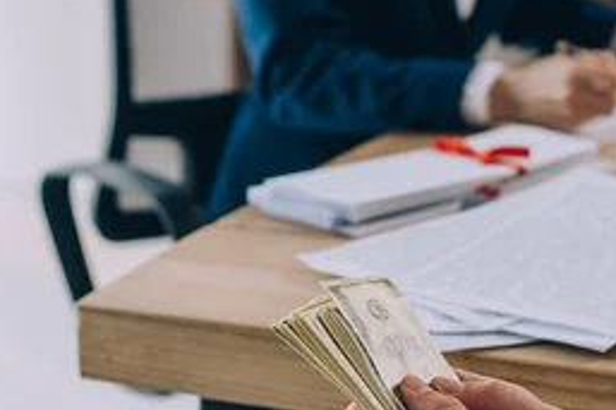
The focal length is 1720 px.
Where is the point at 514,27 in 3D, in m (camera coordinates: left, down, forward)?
(-0.29, -0.25, 2.39)

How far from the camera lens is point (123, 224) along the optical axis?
221cm

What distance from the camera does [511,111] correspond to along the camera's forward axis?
179cm

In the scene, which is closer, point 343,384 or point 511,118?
point 343,384

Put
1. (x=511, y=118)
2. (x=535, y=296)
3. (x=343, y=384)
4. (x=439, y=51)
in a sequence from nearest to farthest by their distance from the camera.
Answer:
1. (x=343, y=384)
2. (x=535, y=296)
3. (x=511, y=118)
4. (x=439, y=51)

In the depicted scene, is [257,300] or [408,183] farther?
[408,183]

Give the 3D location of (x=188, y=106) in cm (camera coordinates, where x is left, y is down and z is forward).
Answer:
(16, -13, 228)

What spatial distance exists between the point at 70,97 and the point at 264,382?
3.21m

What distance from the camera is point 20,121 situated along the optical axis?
14.4 ft

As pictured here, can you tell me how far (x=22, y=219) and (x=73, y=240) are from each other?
2.28 m

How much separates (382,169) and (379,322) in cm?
56

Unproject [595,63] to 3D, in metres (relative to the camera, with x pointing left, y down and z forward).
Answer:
(-0.30, -0.15, 1.77)

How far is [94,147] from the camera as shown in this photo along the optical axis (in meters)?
4.31

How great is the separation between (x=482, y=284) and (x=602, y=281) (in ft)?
0.28

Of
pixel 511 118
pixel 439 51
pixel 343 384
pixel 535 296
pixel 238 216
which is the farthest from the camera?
pixel 439 51

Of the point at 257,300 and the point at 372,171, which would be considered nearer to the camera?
the point at 257,300

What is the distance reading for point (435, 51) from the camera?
213 cm

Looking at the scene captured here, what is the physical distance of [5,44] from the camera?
4.34m

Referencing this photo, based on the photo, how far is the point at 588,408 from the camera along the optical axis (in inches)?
43.3

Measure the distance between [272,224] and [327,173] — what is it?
90mm

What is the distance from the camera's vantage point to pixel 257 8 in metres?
1.97

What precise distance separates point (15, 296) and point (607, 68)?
208 cm

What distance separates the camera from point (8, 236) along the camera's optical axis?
13.2ft
